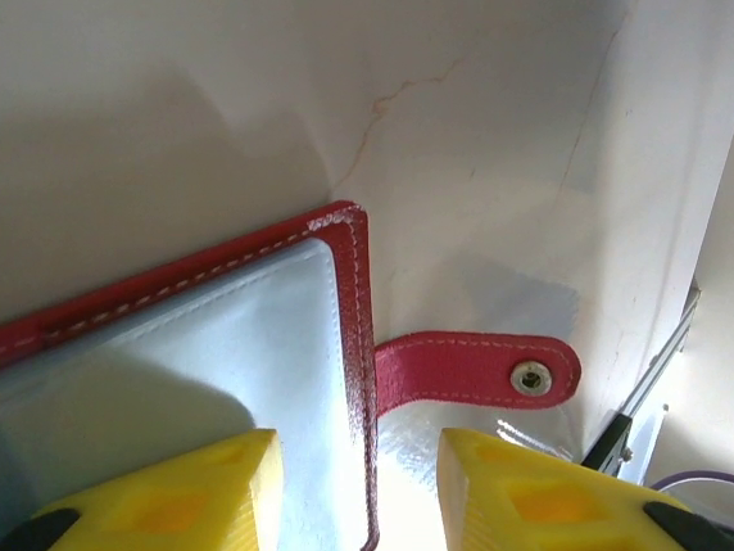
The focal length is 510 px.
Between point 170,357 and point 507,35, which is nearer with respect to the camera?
point 170,357

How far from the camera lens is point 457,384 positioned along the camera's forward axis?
0.128 m

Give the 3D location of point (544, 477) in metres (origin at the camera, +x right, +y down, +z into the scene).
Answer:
(0.025, 0.028, 0.072)

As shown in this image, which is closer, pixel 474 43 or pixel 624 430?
pixel 474 43

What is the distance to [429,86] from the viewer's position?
4.23 inches

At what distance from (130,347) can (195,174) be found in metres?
0.027

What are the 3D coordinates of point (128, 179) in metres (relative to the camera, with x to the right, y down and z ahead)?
(-0.032, -0.013, 0.067)

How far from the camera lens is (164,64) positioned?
2.60 inches

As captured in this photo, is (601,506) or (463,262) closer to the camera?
(601,506)

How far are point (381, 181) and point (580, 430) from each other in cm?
26.9

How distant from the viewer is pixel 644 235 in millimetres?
280

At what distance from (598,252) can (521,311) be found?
0.226 feet

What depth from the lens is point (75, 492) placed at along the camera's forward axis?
6.9cm

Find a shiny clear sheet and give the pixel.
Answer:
[427,433]

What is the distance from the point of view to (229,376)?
82 mm

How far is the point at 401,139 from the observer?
0.348ft

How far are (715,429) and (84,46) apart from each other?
701 millimetres

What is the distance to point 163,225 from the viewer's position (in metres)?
0.073
